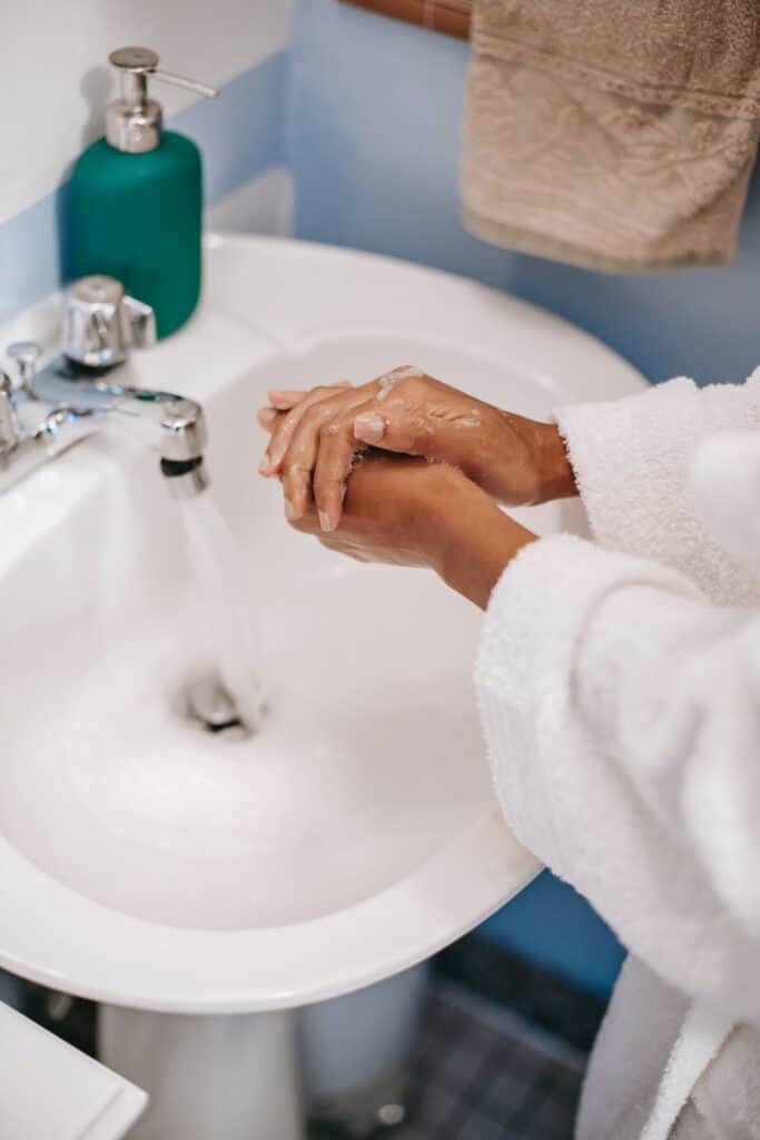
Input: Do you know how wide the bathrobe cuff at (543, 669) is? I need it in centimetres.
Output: For the bathrobe cuff at (543, 669), the width is 15.1 centimetres.
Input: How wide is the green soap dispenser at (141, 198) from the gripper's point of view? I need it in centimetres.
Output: The green soap dispenser at (141, 198) is approximately 8.5 centimetres in width.
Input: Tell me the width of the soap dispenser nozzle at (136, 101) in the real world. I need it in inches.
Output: The soap dispenser nozzle at (136, 101) measures 2.3 inches across.
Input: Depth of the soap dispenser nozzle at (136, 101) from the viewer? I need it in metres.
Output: The camera is separated from the soap dispenser nozzle at (136, 101) by 1.242 metres.
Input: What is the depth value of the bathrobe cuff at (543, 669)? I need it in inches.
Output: From the lens, the bathrobe cuff at (543, 669) is about 38.4 inches away.
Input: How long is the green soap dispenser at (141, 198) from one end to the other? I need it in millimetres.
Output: Judging from the image, the green soap dispenser at (141, 198) is about 189 millimetres long.
